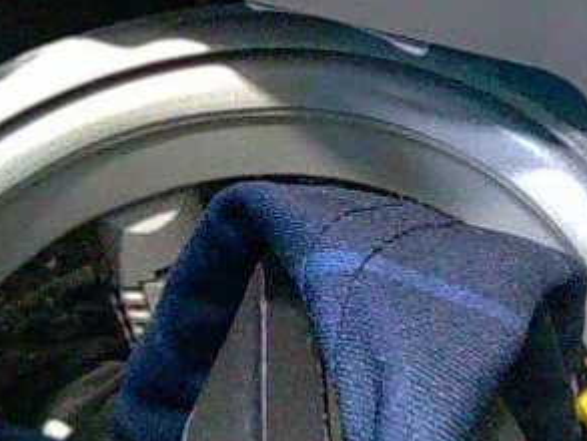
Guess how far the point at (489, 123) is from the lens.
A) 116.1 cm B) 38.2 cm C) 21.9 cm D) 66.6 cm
B)
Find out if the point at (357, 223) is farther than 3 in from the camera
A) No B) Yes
B)
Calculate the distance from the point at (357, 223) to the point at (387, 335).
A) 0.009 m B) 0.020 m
B)
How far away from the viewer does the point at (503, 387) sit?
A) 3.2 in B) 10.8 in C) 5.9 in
A)
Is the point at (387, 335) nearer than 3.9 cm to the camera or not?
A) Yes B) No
B)
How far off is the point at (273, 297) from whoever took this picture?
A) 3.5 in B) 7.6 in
A)
